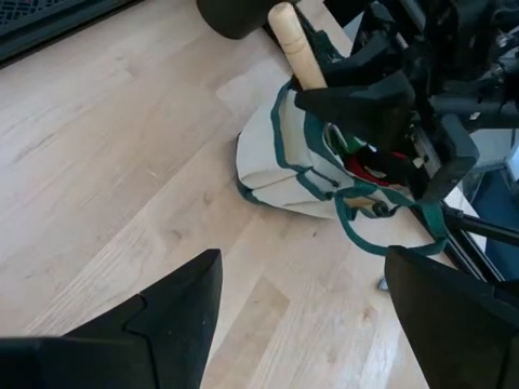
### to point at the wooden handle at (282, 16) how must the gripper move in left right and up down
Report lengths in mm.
3 mm left / 86 mm up.

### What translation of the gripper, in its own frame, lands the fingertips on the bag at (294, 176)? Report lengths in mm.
12 mm right / 40 mm down / 225 mm forward.

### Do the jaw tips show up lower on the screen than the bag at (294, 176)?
Yep.

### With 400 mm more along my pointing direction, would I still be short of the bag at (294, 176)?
Nope.

